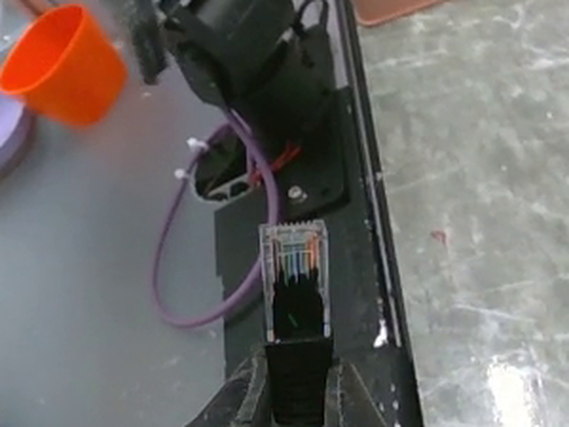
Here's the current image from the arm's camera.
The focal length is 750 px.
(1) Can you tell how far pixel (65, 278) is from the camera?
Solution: It's roughly 0.667 m from the lens.
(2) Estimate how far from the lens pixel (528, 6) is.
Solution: I'd estimate 0.535 m.
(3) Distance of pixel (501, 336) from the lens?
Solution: Close to 0.403 m.
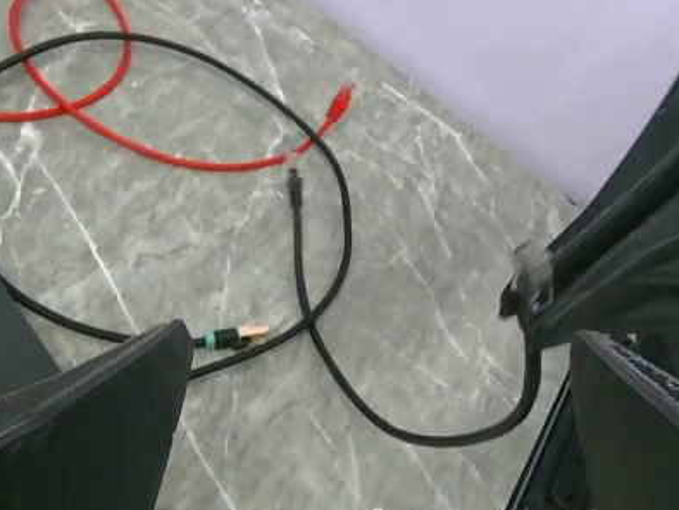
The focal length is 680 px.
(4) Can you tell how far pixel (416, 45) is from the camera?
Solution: It's roughly 0.765 m from the lens.
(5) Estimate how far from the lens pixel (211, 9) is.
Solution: I'd estimate 0.681 m.
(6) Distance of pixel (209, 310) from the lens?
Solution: Close to 0.470 m.
